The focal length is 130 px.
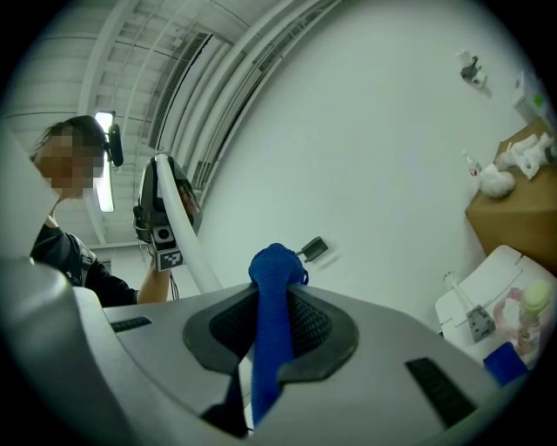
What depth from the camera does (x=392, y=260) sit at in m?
0.569

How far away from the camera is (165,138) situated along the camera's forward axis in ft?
3.353

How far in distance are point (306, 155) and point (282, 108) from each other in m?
0.574

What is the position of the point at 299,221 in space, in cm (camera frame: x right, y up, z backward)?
(16.8, -1.3, -92.8)

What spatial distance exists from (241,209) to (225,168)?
2.024 feet

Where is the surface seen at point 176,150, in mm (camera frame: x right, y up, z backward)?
(-1110, 772, -1147)

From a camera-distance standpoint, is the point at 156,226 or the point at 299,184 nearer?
the point at 156,226

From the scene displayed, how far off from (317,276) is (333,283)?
0.402 ft

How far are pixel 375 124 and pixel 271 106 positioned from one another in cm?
96.4

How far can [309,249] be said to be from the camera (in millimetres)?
799

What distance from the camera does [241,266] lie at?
1376 millimetres

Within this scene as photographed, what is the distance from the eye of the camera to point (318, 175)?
0.828 metres

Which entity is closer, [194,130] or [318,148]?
[318,148]

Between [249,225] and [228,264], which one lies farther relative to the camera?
[228,264]

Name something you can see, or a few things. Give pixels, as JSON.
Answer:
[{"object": "soft blue cloth", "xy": [276, 264]}]

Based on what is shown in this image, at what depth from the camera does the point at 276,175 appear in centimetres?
104.1

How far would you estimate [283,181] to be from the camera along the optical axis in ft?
3.294

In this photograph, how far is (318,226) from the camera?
2.775 ft
